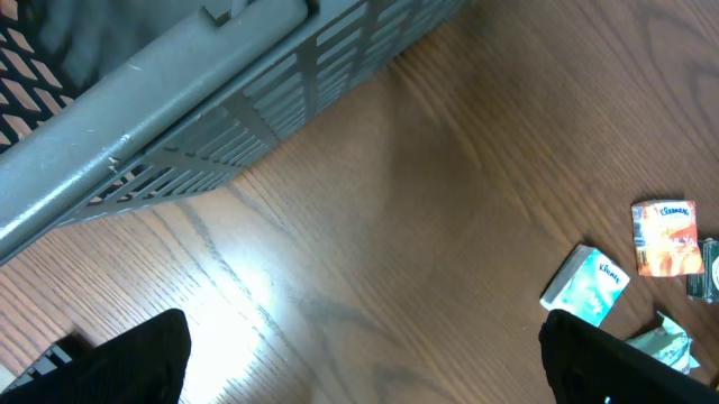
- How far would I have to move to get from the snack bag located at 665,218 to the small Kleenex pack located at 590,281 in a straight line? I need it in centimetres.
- Looks like 9.9 cm.
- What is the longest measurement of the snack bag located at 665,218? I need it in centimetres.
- Roughly 7.5 cm at its longest.
